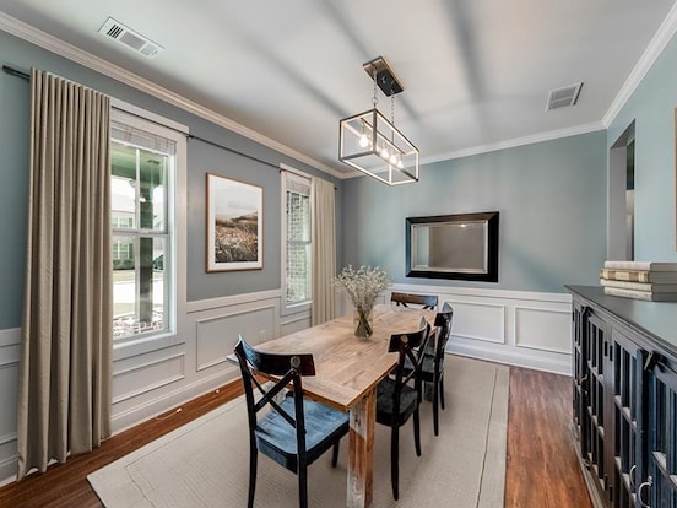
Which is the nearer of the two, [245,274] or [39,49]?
[39,49]

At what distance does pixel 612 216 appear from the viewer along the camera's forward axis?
3.12 metres

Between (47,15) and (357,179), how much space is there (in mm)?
3859

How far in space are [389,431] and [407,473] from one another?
1.49 ft

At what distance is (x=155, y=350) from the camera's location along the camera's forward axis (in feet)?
8.30

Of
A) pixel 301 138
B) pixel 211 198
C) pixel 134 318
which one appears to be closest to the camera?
pixel 134 318

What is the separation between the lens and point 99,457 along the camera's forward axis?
78.3 inches

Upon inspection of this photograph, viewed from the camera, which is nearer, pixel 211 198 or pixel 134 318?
pixel 134 318

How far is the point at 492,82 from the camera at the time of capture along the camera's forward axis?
2.41m

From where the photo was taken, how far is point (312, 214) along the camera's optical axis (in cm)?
432

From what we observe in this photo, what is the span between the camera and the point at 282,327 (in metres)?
3.84

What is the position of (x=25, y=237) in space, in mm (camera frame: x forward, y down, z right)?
(1833, -106, -1989)

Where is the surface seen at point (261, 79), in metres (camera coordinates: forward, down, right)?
(2.35, -1.41, -0.62)

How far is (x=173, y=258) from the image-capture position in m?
2.68

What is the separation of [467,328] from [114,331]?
3.91 metres

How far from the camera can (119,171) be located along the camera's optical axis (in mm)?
2403

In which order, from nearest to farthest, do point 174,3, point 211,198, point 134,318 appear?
point 174,3, point 134,318, point 211,198

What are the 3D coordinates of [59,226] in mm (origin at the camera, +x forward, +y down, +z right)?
(1909, -183, -1842)

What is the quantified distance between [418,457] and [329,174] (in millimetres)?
3963

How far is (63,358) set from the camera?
1.90 metres

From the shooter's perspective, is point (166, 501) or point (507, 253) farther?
point (507, 253)

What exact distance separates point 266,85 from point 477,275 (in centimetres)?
329

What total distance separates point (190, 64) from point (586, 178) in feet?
13.3
